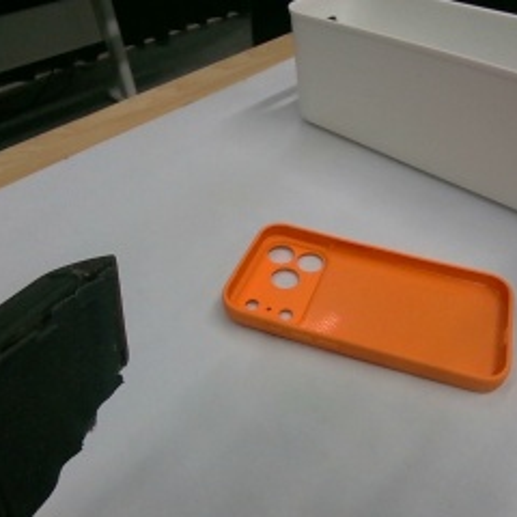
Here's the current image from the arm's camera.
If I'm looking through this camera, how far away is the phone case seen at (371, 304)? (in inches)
~10.4 in

